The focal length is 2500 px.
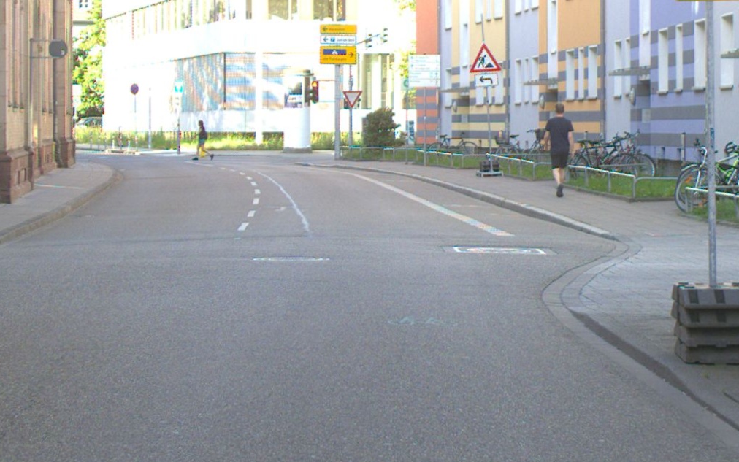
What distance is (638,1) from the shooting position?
201ft

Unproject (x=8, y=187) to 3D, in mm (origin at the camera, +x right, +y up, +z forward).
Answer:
(-6257, 752, 43349)

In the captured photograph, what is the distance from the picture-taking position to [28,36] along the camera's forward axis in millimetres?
44196

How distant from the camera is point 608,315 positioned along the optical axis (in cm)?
2003

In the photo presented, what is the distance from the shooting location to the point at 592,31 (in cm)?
6812

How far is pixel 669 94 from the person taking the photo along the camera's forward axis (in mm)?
57428

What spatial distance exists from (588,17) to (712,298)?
156ft

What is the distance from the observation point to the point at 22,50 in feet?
145

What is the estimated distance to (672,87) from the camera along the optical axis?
188 feet

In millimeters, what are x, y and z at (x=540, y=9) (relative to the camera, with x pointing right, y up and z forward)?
(5329, 6823, 77588)

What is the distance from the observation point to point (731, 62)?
4962 cm

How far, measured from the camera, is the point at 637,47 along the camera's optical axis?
202ft

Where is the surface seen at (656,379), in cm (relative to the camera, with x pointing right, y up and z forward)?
(178, -91, 1559)

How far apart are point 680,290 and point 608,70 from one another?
44.0m
